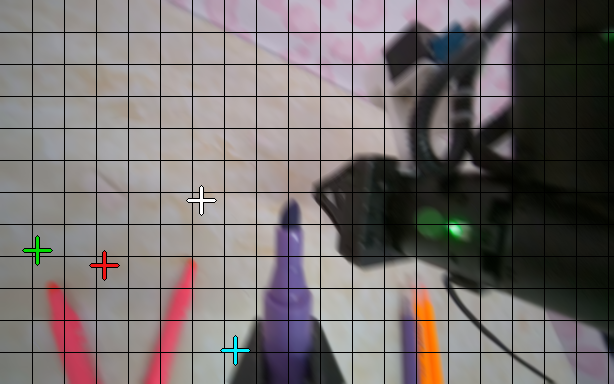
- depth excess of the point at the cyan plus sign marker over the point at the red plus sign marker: 2.9 cm
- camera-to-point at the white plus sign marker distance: 25.8 cm
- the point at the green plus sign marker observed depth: 16.9 cm
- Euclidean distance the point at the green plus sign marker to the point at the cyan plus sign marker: 17.9 cm
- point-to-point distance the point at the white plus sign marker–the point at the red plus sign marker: 10.1 cm
